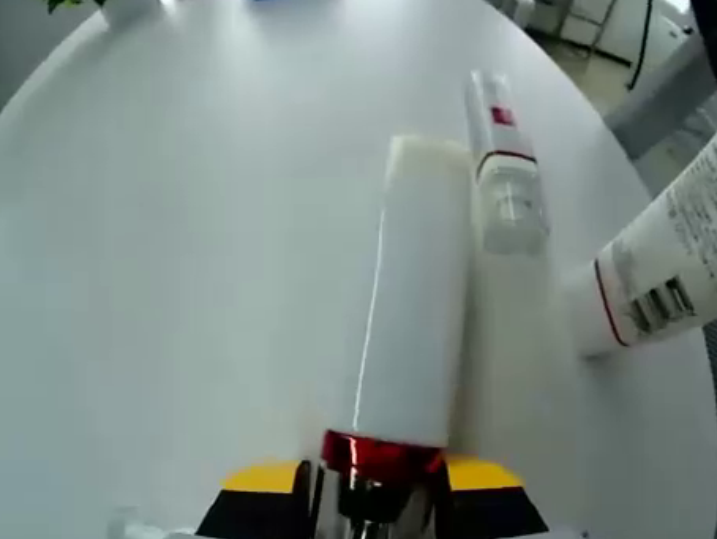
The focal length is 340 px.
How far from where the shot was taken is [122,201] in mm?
177

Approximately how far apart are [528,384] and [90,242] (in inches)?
10.20

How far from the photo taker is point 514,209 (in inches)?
5.46

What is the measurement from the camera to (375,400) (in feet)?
0.306

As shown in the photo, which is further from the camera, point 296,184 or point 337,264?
point 296,184

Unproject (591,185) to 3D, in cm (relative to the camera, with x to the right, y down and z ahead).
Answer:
(14.7, -5.9, 17.2)

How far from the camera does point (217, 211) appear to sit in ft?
0.546

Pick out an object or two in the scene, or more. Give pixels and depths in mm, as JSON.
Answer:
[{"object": "red label", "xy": [503, 116], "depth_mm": 153}, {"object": "white bottle", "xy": [408, 293], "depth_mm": 108}, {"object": "round white table", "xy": [138, 277], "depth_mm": 152}]

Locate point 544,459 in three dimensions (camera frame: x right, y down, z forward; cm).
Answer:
(8.0, 7.8, 10.9)

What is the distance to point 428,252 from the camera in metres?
0.115

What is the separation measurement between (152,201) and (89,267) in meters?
0.058

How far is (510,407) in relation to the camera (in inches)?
4.74

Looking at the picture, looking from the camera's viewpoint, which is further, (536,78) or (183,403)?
(536,78)

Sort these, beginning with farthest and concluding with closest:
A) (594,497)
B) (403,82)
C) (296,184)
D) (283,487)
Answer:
(403,82), (296,184), (594,497), (283,487)

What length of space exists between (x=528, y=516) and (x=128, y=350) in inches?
6.98

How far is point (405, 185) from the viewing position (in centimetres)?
12.8

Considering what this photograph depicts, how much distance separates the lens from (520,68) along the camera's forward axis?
0.231 meters
